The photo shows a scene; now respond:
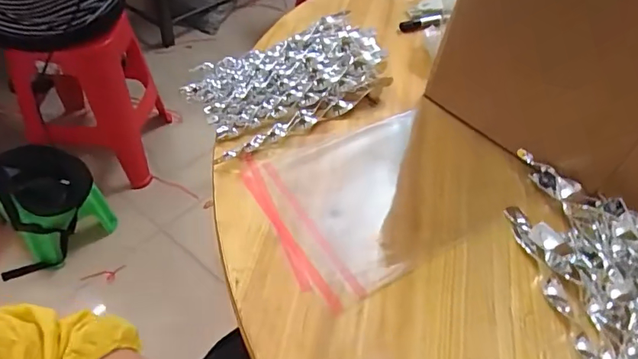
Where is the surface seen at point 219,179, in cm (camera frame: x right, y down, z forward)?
(-12.4, 0.0, 58.4)

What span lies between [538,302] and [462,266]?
87mm

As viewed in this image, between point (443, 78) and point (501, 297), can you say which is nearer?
point (501, 297)

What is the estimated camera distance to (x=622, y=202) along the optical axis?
0.558 meters

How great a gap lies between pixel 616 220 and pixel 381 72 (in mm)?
379

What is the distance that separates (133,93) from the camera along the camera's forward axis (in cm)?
164.1

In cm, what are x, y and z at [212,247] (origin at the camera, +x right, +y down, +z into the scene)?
(-33.3, 21.4, 146.5)

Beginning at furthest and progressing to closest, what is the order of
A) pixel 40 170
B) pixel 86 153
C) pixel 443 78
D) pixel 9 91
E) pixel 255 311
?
pixel 9 91 > pixel 86 153 > pixel 40 170 > pixel 443 78 > pixel 255 311

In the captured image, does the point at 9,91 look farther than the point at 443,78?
Yes

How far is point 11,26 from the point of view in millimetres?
1097

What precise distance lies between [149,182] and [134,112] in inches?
10.00

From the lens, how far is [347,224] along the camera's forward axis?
556mm

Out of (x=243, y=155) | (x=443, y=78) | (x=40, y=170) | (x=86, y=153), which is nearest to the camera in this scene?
(x=243, y=155)

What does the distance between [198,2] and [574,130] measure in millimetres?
1948

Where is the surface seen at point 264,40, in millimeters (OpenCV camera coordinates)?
(-103, -262, 886)

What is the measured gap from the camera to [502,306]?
1.675 feet

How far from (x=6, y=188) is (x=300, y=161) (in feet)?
3.415

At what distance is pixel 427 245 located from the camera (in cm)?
55.3

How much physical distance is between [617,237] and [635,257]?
0.028 m

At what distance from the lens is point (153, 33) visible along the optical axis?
2104 millimetres

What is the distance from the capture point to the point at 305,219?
1.798ft

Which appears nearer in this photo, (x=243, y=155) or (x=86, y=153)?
(x=243, y=155)

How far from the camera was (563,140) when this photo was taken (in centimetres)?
82.5
